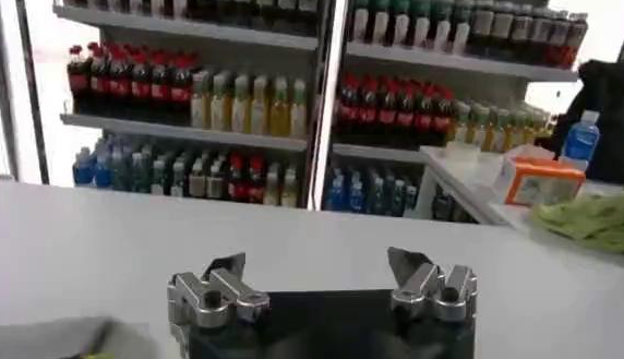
pixel column 559, row 30 depth (from camera): 1.28 m
front-most of the shirt at column 44, row 343, pixel column 301, row 57: The shirt at column 44, row 343
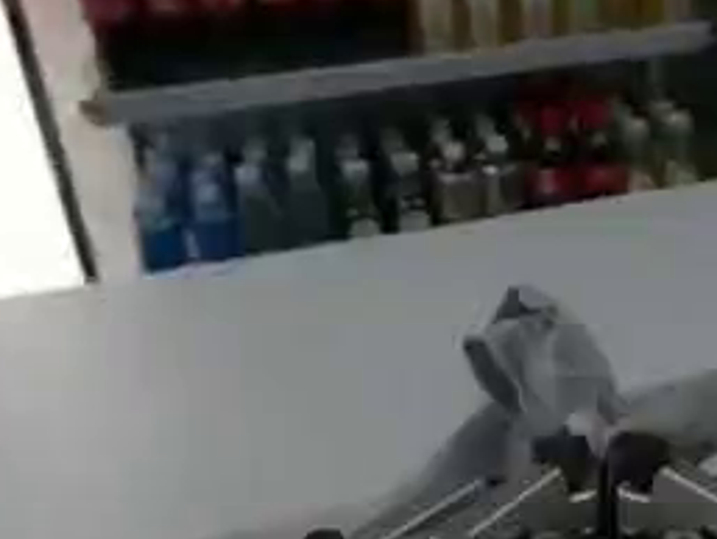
pixel column 615, row 311 depth (from camera): 0.47 m
front-most of pixel column 138, row 336, pixel column 380, row 216: Pixel column 138, row 336
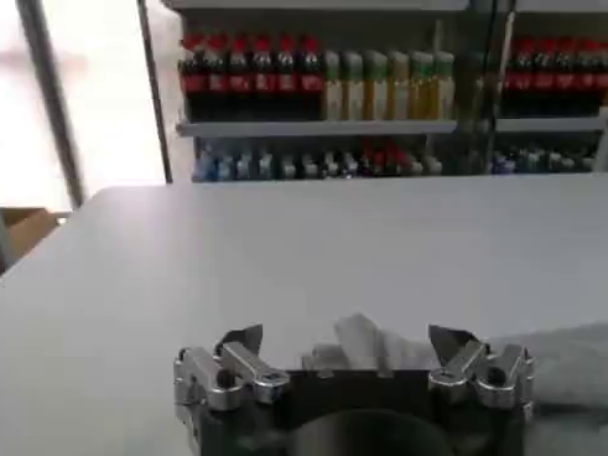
pixel column 186, row 222 depth (from camera): 0.46 m
front-most of the shirt at column 362, row 345, pixel column 382, row 167: The shirt at column 362, row 345
